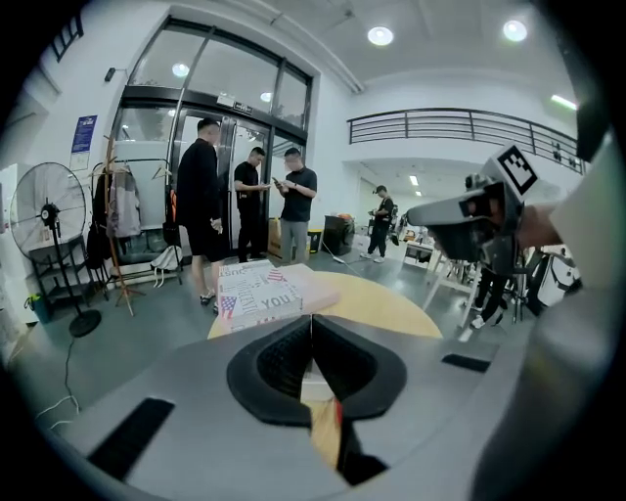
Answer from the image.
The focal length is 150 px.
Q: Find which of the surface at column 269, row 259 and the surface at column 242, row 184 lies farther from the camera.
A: the surface at column 269, row 259
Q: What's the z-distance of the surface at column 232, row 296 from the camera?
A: 0.29 metres
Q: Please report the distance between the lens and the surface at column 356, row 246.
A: 3.88 metres
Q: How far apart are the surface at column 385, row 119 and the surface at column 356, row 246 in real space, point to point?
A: 3.42 metres
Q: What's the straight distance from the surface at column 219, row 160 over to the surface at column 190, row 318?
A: 2.15 metres
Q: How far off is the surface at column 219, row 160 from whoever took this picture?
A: 1.86 metres
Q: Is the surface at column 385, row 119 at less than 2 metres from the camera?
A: no
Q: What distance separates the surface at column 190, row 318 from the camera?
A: 1.01 metres
